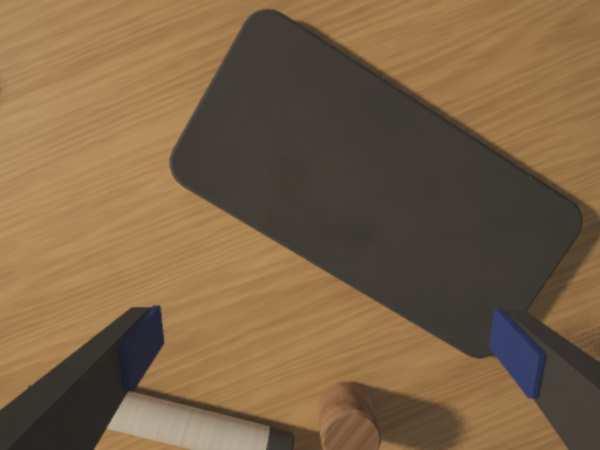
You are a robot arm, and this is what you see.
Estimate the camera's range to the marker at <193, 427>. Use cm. 16.4
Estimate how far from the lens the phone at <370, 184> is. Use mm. 159
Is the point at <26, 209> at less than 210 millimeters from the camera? yes
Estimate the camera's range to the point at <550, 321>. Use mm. 176
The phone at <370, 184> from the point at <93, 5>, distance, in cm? 13.0
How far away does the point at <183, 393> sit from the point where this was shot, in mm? 176
